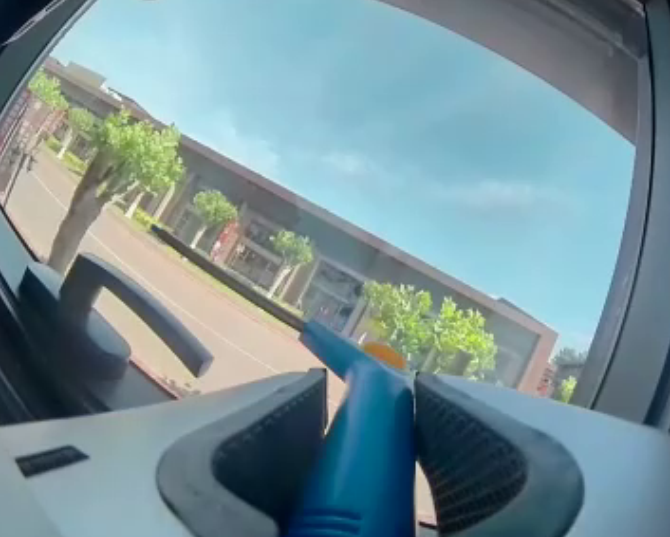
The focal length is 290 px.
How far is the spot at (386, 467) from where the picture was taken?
0.078 m
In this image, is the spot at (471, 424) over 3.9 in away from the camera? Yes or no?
no
